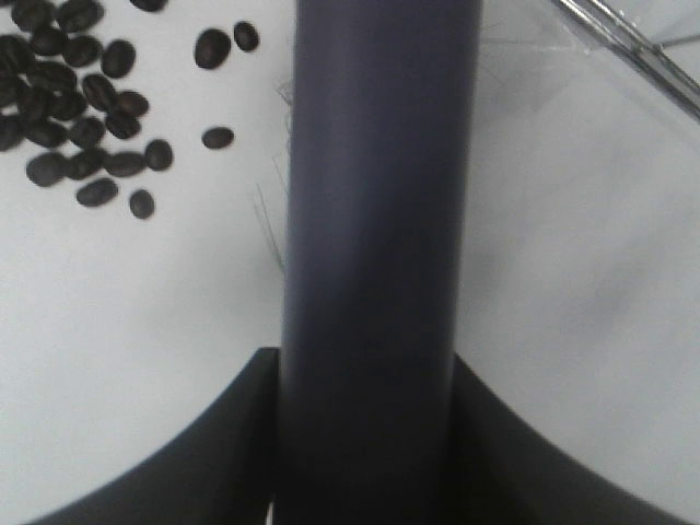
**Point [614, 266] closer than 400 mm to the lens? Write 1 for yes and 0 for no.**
1

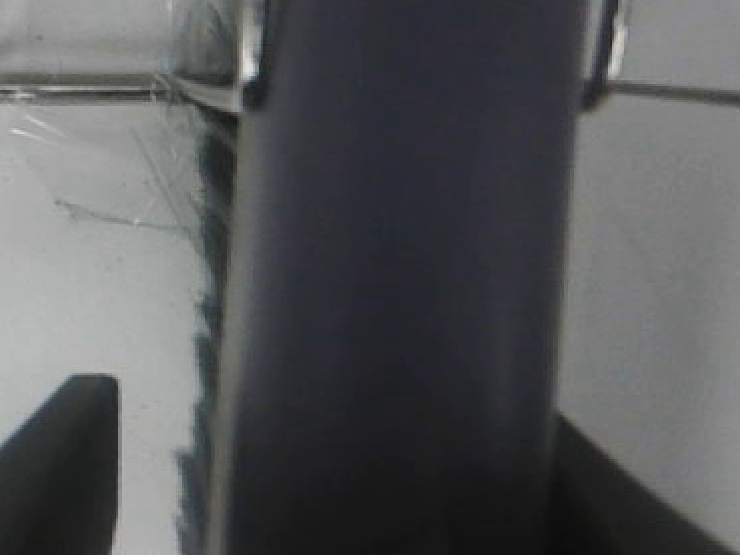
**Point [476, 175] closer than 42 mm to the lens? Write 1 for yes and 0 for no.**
0

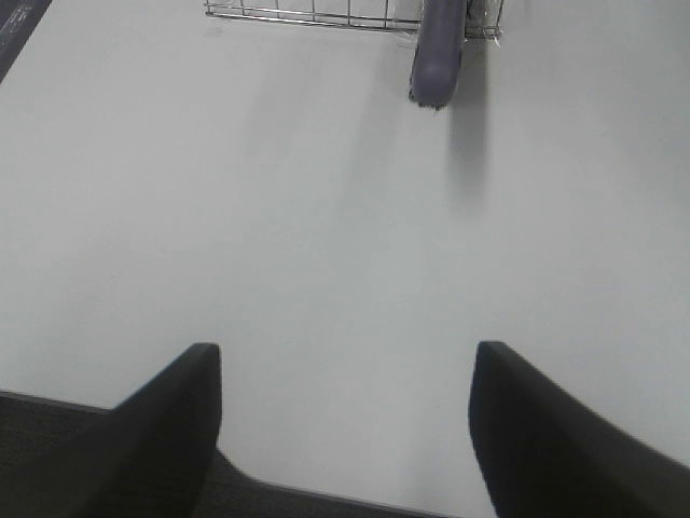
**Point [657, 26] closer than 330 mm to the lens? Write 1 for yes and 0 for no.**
0

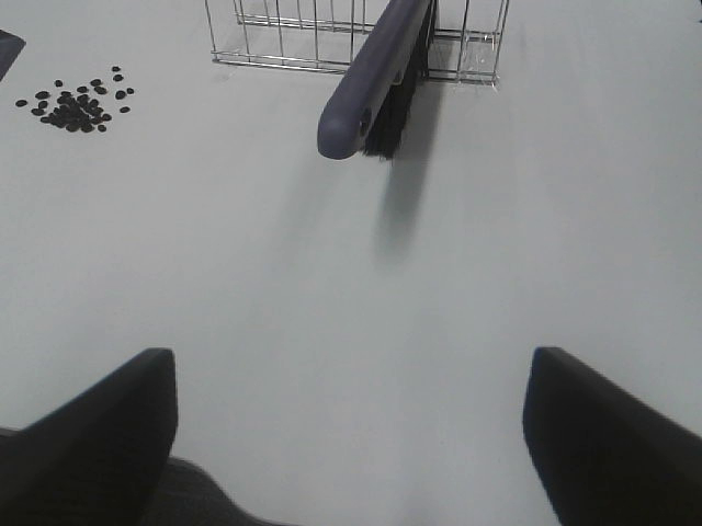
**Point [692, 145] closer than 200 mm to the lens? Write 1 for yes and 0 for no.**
0

